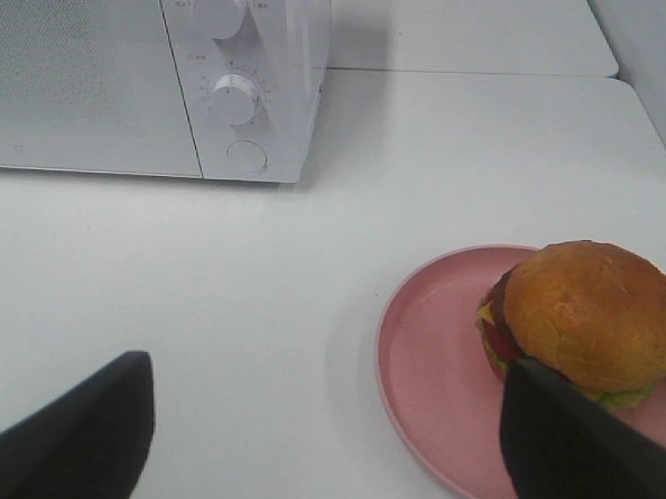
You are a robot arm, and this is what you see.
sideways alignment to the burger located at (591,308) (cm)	14 to the right
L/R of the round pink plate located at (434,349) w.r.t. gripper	right
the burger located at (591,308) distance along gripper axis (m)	0.17
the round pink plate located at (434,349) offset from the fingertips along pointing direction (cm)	25
